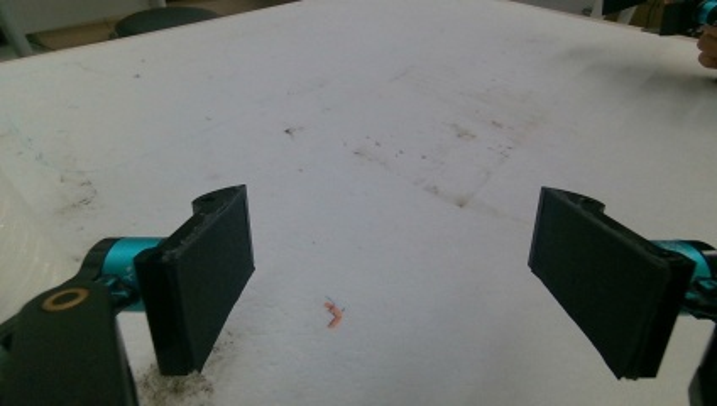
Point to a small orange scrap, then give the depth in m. 333,312, 0.141 metres
